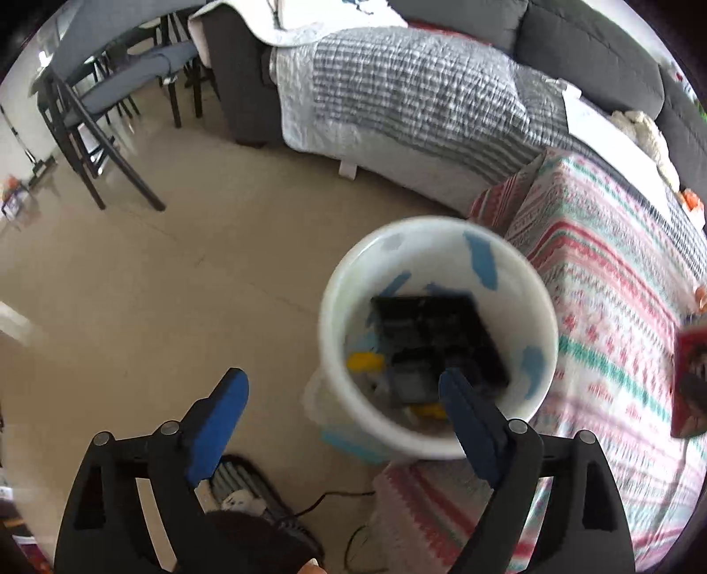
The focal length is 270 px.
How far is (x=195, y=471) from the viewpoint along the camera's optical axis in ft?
0.177

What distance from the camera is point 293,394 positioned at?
1.435 feet

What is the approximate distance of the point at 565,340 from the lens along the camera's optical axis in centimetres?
16.3

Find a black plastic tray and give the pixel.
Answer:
[438,336]

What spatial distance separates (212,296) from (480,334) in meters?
0.487

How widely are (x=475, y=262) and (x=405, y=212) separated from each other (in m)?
0.413

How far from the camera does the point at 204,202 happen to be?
0.622 metres

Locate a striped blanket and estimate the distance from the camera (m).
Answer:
[398, 88], 0.379 m

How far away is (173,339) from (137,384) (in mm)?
133

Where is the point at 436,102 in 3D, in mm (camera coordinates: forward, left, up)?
(367, -157, 341)

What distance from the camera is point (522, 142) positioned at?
32.8 centimetres

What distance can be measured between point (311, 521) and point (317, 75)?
0.831 meters

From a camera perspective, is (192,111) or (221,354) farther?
(192,111)

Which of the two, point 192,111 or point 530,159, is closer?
point 530,159

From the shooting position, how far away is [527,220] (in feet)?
1.050

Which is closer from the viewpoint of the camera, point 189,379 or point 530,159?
point 530,159

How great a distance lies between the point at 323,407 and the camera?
0.316 meters

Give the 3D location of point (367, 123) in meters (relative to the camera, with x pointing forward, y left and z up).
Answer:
(0.474, -0.042, 0.356)

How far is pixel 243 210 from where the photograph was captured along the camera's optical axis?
23.87 inches

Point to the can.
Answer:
(689, 384)

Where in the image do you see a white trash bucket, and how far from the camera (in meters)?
[340, 309], 0.201 meters
